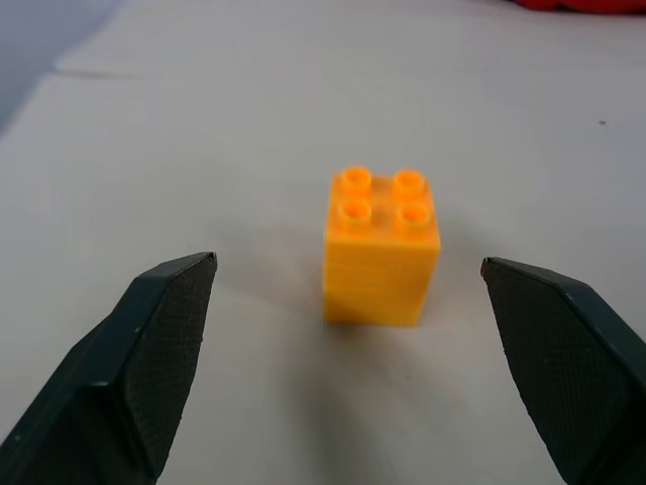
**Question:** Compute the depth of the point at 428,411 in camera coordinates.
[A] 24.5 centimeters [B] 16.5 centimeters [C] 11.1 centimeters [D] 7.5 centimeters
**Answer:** [C]

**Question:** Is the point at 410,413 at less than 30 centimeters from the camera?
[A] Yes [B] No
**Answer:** [A]

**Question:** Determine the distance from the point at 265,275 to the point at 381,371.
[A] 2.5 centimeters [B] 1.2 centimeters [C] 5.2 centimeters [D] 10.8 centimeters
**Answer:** [C]

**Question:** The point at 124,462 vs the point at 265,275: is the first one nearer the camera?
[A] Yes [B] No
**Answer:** [A]

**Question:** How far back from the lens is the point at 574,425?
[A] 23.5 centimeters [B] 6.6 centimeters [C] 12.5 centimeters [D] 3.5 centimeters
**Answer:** [B]

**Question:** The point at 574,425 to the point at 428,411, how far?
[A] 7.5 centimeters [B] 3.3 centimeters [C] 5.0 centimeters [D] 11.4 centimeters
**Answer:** [C]

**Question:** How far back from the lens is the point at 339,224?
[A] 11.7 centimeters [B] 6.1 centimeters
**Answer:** [A]

